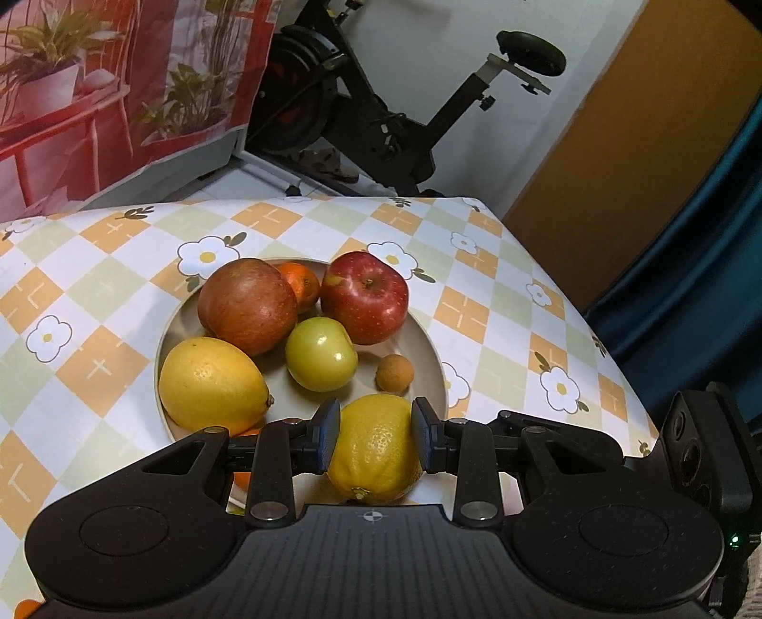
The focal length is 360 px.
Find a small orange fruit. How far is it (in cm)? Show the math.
Location: (394, 373)
Edges: (376, 370), (413, 378)
Span in the image = √((413 − 376)² + (378 − 370)²) = 38 px
True span ≈ 2.7 cm
Depth = focal length × true span / span in the image = 360 × 2.7 / 38 = 25.6 cm
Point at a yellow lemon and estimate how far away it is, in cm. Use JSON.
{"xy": [374, 448], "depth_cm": 14.1}
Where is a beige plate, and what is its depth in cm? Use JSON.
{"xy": [417, 355], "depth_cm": 27.1}
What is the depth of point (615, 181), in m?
0.588
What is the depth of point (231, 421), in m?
0.171
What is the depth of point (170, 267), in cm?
26.2
